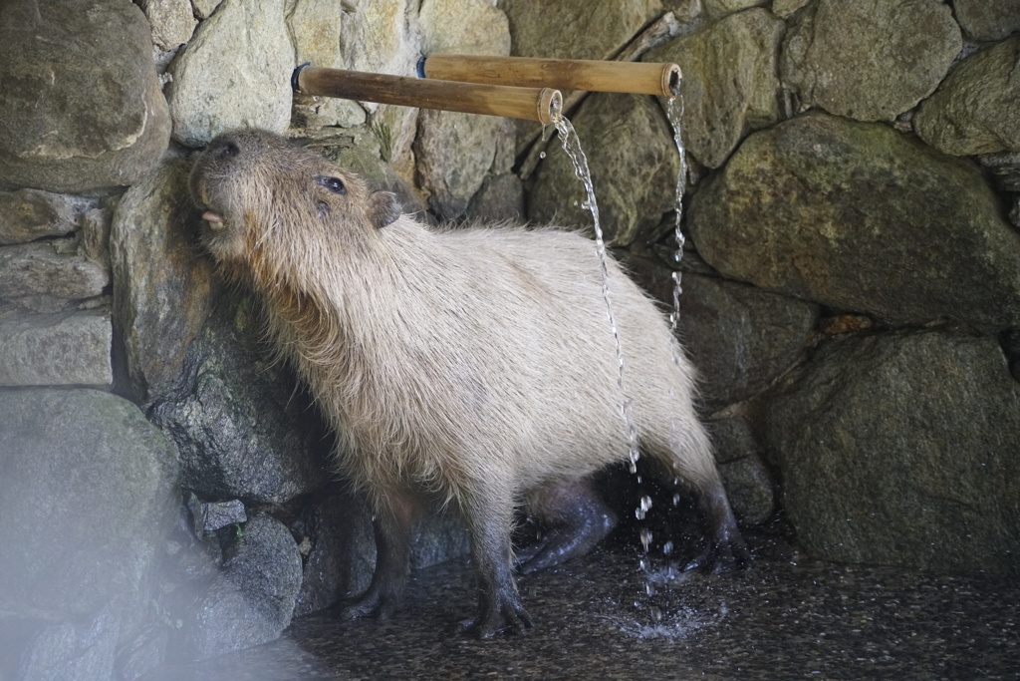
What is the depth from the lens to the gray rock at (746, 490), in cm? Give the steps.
Edge pixels: (740, 458), (760, 523)
Real size across the line of sight: about 28.3 cm
Size in the image = sqrt((760 - 740)^2 + (523 - 458)^2) = 68 px
Focal length: about 1030 px
Distance = focal length * real size / size in the image = 1030 * 28.3 / 68 = 428.7 cm
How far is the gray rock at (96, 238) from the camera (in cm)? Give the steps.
Edge pixels: (105, 208), (104, 267)
Real size across the line of sight: about 17.4 cm
Size in the image = sqrt((105 - 104)^2 + (267 - 208)^2) = 59 px
Distance = focal length * real size / size in the image = 1030 * 17.4 / 59 = 303.8 cm
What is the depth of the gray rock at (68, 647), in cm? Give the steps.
Edge pixels: (4, 671), (113, 670)
Real size across the line of sight: about 28.9 cm
Size in the image = sqrt((113 - 4)^2 + (671 - 670)^2) = 109 px
Distance = focal length * real size / size in the image = 1030 * 28.9 / 109 = 273.1 cm
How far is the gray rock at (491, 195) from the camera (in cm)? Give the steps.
Edge pixels: (466, 209), (523, 209)
Real size across the line of sight: about 24.5 cm
Size in the image = 523 - 466 = 57 px
Distance = focal length * real size / size in the image = 1030 * 24.5 / 57 = 442.7 cm
